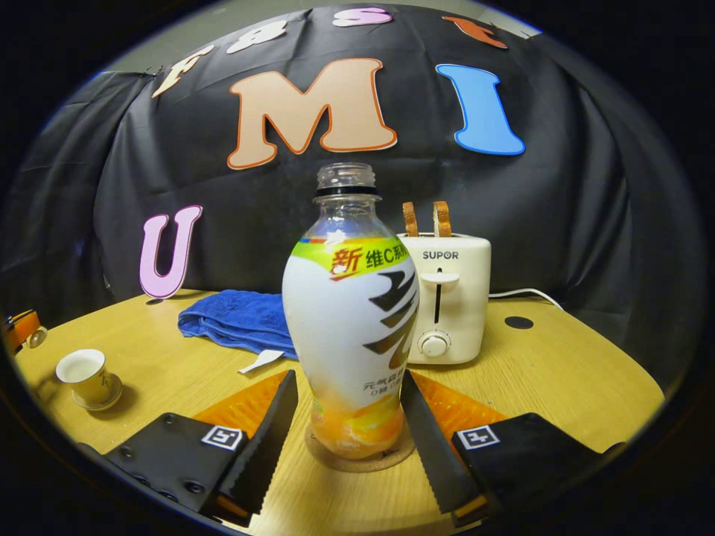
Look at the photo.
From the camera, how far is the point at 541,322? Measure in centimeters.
Its depth is about 31.1 cm.

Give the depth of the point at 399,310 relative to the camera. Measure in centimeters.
8.7 cm from the camera.

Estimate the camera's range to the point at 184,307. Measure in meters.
Roughly 0.457 m.

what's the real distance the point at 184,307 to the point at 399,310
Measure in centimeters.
Estimated: 57.4 cm.

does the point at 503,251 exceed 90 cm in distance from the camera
Nope

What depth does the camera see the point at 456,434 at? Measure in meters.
Looks like 0.065 m.

